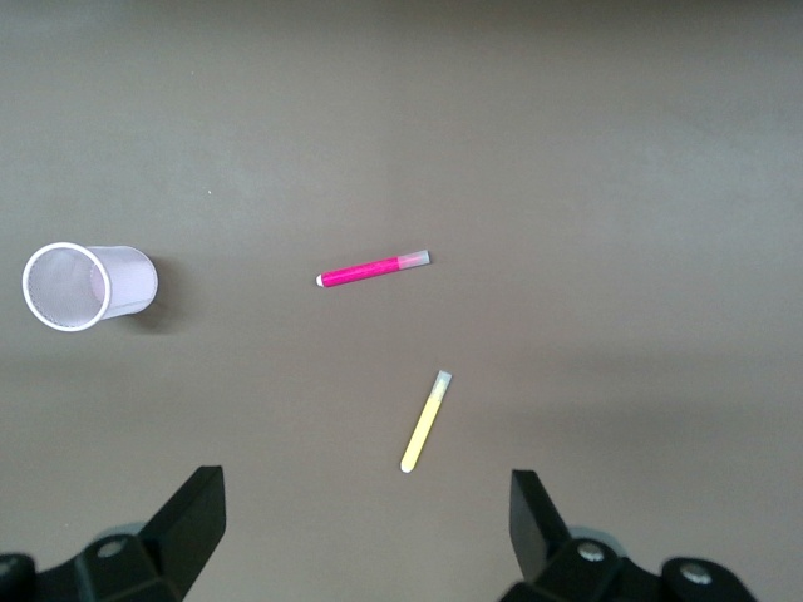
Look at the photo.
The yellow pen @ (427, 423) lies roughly 44 centimetres from the fingertips.
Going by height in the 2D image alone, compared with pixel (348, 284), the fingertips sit lower.
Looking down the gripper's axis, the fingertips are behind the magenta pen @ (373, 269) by 41 centimetres.
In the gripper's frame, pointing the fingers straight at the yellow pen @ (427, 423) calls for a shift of 4 centimetres right and 14 centimetres down.
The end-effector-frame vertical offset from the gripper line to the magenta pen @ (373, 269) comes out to 5 centimetres up.
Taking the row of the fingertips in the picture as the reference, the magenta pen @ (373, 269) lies above it.
